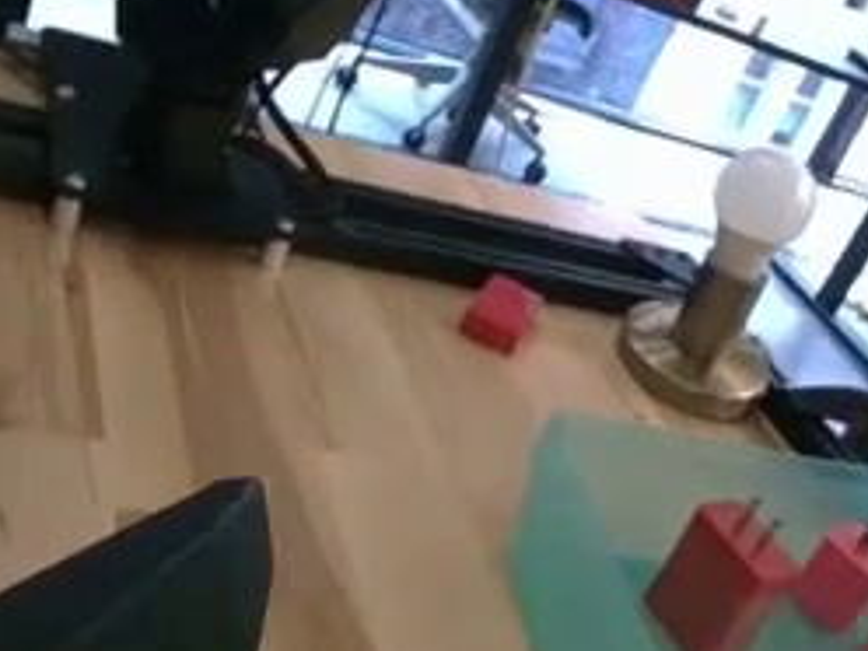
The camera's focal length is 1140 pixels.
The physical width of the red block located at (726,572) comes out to forty-seven millimetres.
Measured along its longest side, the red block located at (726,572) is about sixty-six millimetres.
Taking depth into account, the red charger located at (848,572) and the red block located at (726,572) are ninety-four millimetres apart.
